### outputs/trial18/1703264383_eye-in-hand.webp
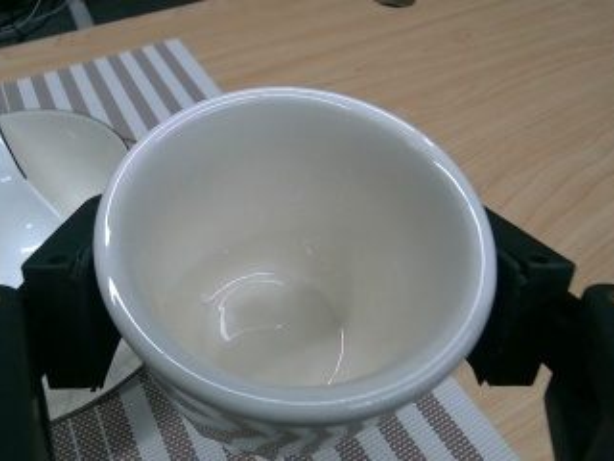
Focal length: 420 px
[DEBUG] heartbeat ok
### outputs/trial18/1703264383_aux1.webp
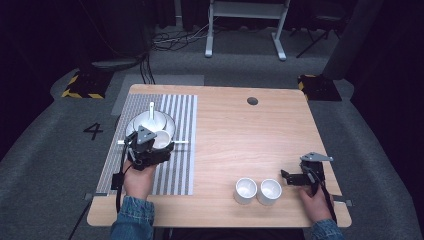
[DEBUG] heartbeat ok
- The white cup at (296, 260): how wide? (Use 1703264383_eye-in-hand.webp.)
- About 7.3 centimeters
